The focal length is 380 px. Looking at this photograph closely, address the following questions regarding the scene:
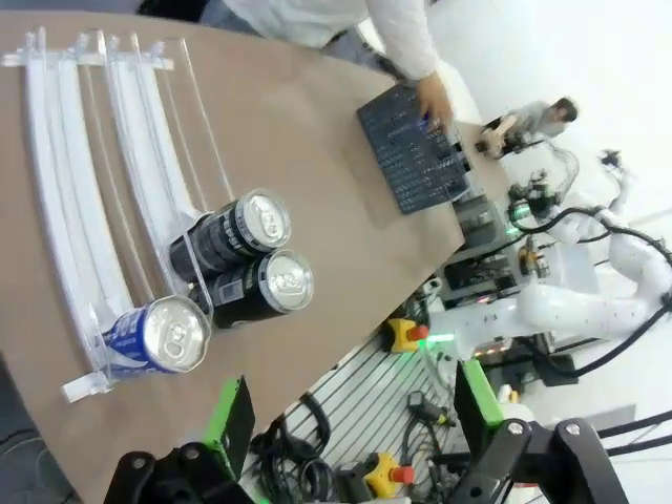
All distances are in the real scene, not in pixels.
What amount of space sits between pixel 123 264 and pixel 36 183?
0.13 meters

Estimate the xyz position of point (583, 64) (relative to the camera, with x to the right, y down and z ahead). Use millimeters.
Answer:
(2262, -1958, 2702)

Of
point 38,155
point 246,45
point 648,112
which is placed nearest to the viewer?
point 38,155

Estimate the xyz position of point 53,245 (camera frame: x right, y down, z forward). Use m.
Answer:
(-0.274, -0.025, 0.284)

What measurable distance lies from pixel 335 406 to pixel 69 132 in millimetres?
653

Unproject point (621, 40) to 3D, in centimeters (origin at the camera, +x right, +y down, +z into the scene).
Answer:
(259.2, -216.3, 237.0)

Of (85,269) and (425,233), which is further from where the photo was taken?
(425,233)

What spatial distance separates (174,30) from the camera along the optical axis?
1.515ft

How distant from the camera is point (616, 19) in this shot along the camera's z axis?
230.5cm

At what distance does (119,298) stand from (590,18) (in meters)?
4.14

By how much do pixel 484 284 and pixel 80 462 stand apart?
3.08 metres

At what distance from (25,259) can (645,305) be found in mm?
1094

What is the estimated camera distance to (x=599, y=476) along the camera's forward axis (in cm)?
7.5

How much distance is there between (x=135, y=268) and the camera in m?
0.35

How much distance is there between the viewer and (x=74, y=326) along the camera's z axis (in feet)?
0.94

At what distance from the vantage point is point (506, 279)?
2.88 meters

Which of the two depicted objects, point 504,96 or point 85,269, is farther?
point 504,96

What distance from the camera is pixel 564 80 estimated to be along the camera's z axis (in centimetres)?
287.6

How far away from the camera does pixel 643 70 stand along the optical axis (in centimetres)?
234.3

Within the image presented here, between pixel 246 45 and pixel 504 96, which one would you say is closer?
pixel 246 45

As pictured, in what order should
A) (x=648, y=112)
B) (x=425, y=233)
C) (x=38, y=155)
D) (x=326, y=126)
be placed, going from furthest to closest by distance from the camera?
(x=648, y=112) → (x=425, y=233) → (x=326, y=126) → (x=38, y=155)

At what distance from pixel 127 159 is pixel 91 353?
21.8 centimetres

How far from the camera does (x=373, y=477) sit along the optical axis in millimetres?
692
